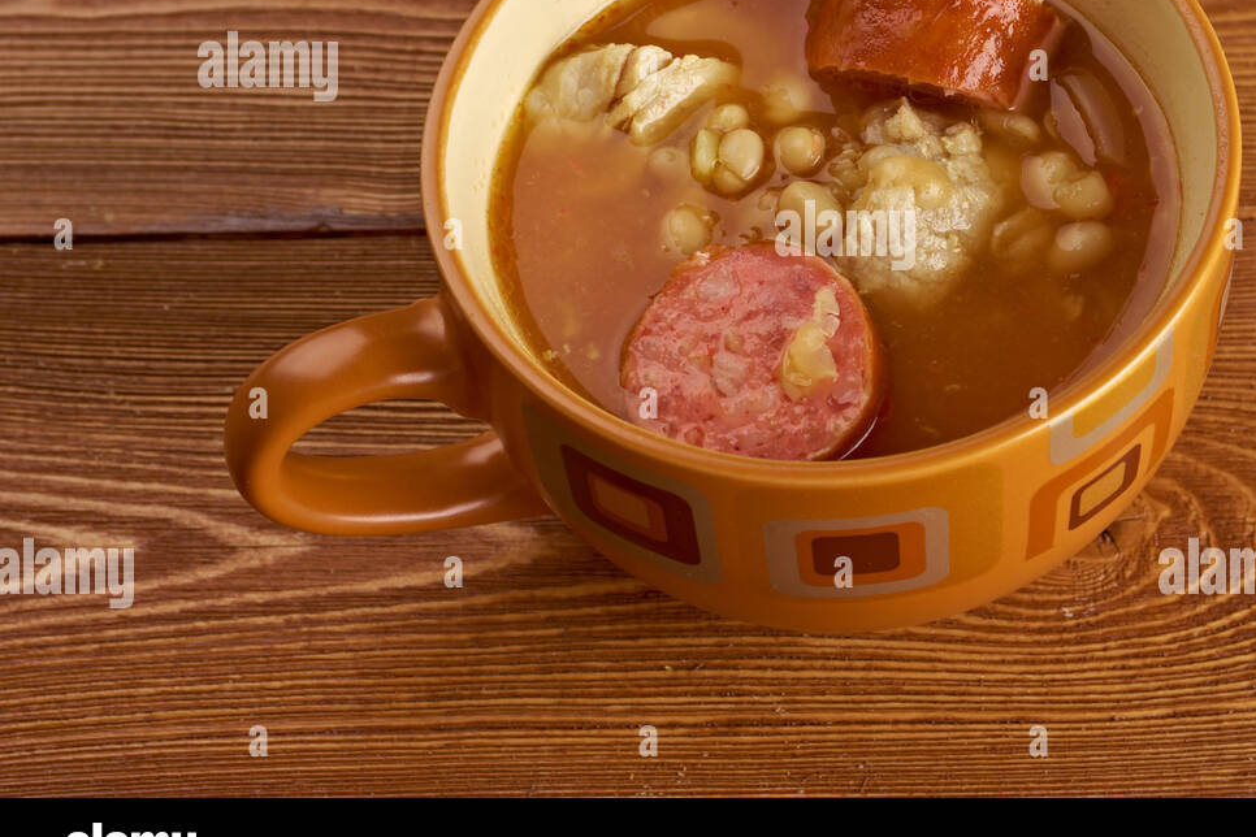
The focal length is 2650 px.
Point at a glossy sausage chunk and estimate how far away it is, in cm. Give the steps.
Position in the image: (754, 356)
Edge pixels: (629, 343), (883, 371)
Span in the image = sqrt((883 - 629)^2 + (371 - 343)^2) = 256 px
Actual span: about 4.0 cm
Distance from the camera = focal length * actual span / span in the image = 2650 * 4.0 / 256 = 41.4 cm
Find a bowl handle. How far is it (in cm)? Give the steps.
Position in the image: (369, 478)
Edge pixels: (230, 404), (548, 508)
Span in the image = sqrt((548 - 230)^2 + (508 - 404)^2) = 335 px
Actual span: about 5.2 cm
Distance from the camera = focal length * actual span / span in the image = 2650 * 5.2 / 335 = 41.1 cm
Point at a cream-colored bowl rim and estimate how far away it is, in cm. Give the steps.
Position in the image: (883, 463)
Edge pixels: (437, 254), (1234, 118)
Span in the image = sqrt((1234 - 437)^2 + (254 - 118)^2) = 809 px
Actual span: about 12.1 cm
Distance from the camera = focal length * actual span / span in the image = 2650 * 12.1 / 809 = 39.6 cm
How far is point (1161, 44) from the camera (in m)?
0.432
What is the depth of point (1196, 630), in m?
0.454
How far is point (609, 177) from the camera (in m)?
0.444
